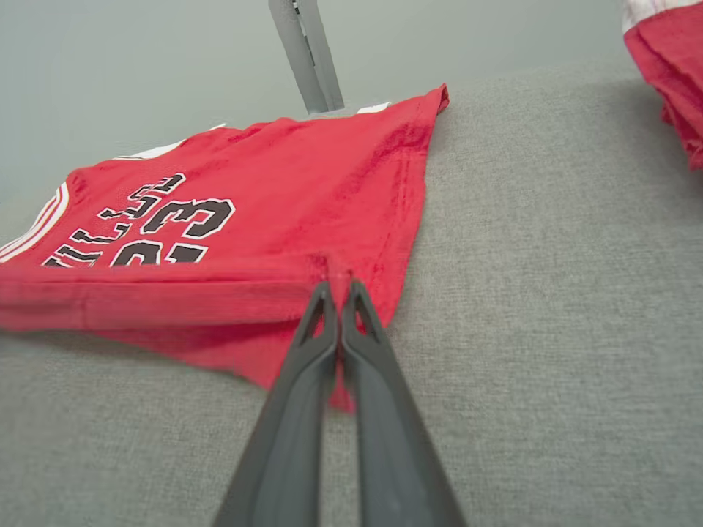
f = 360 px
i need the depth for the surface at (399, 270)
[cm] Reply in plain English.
The estimated depth of the surface at (399, 270) from the camera is 18.4 cm.

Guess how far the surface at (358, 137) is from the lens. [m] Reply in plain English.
The camera is separated from the surface at (358, 137) by 0.283 m.

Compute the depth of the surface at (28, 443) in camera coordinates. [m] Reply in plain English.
The surface at (28, 443) is at a depth of 0.185 m.

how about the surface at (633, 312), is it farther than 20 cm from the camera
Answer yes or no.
no

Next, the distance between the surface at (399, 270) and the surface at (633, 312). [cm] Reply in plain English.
The surface at (633, 312) lies at a distance from the surface at (399, 270) of about 9.7 cm.

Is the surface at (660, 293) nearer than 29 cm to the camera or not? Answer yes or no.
yes

